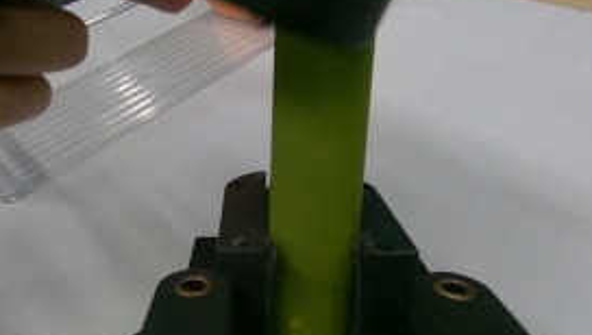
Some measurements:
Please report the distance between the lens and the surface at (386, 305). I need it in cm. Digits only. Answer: 8
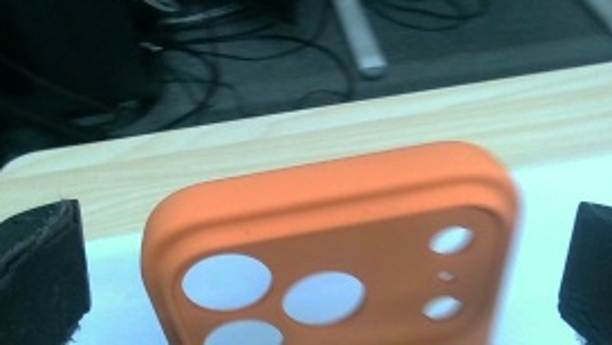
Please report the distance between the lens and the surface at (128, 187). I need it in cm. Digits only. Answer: 31
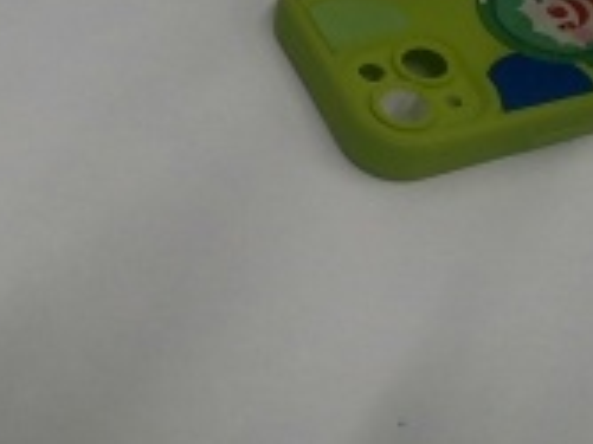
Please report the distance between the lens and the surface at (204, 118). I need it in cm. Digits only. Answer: 20
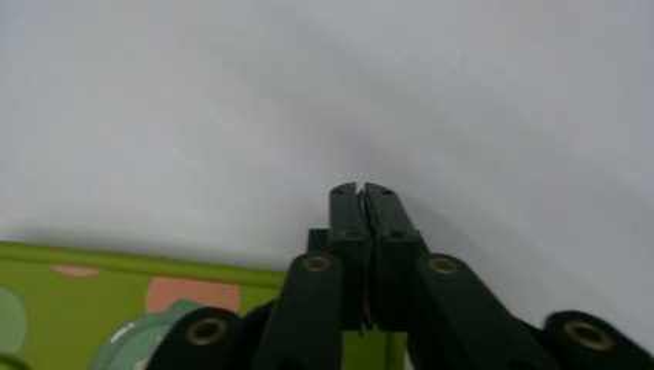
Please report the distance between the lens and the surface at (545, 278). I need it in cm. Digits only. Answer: 13
